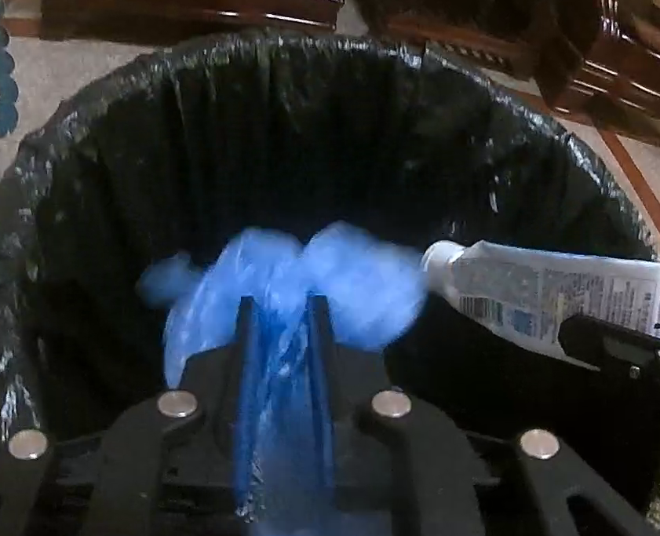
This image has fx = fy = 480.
Q1. Range to pixel (112, 34)?
A1. Looks like 110.0cm.

Q2. Distance from camera: which is greater, pixel (302, 228) or pixel (103, 162)?
A2. Pixel (302, 228) is further.

Q3. Pixel (78, 78) closer than pixel (210, 209)?
A3. No

Q4. What's the distance from my viewpoint to pixel (301, 49)?
A4. Depth: 25.9cm.

Q5. Compute the depth of pixel (373, 417) in camera coordinates.
A5. Estimated at 8.0cm.

